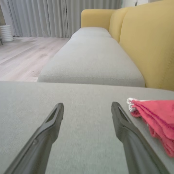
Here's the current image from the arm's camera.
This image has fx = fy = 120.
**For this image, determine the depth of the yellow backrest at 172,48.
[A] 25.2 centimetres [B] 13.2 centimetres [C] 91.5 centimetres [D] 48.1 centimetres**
D

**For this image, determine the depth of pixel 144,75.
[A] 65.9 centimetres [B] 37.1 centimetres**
A

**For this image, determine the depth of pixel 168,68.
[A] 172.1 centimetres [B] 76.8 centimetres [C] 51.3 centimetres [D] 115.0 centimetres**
C

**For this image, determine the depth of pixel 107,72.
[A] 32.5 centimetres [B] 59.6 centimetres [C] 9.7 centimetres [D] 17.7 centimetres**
B

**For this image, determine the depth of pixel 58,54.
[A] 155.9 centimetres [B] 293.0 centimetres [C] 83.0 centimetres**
C

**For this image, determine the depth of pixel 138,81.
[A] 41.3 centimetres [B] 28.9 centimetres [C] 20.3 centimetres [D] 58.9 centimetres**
D

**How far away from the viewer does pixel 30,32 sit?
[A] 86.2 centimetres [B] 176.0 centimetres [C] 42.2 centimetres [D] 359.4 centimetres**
D

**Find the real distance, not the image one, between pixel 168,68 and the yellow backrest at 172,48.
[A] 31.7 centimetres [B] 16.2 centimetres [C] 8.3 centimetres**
C

